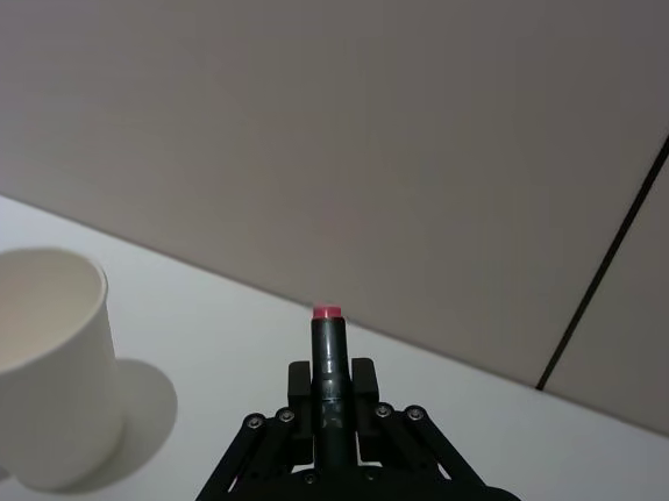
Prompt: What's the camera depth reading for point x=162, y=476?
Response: Depth: 26.9 cm.

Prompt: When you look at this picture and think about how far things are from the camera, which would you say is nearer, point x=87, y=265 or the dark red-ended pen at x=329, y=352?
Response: the dark red-ended pen at x=329, y=352

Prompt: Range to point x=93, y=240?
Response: Roughly 43.4 cm.

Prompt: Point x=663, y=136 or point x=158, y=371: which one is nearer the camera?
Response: Point x=663, y=136, I think.

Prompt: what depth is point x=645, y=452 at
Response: Roughly 30.1 cm.

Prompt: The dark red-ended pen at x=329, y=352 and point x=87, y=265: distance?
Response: They're about 15.4 cm apart.

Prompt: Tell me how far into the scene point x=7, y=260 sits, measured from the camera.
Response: 23.7 cm.

